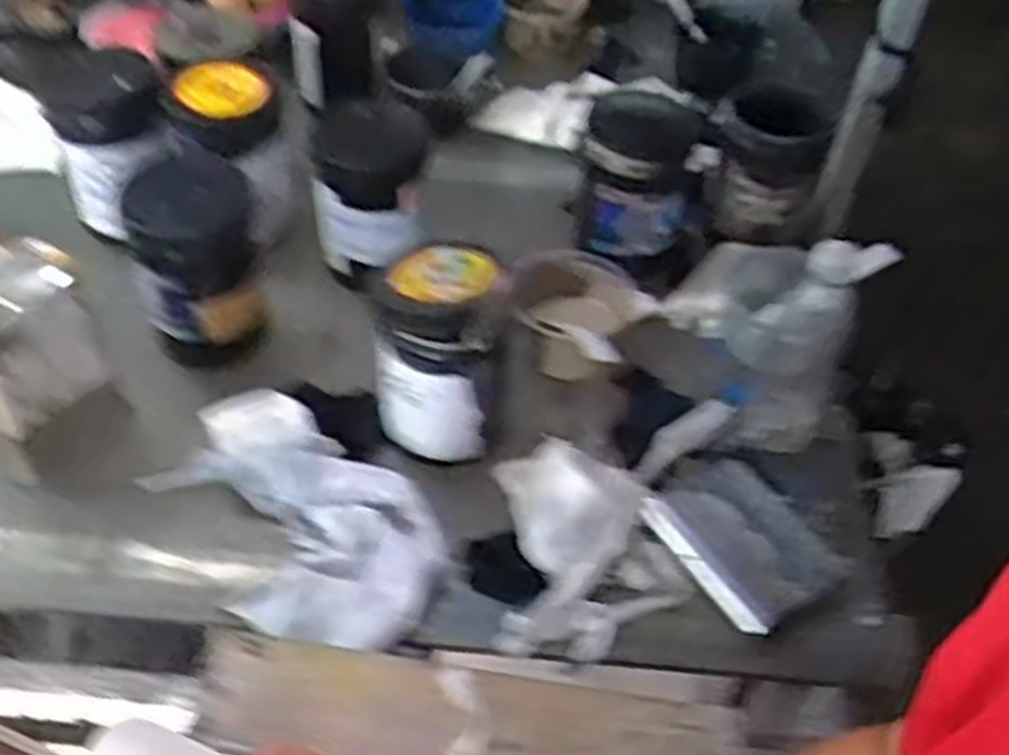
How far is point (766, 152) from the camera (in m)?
0.929
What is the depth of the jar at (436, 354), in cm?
79.7
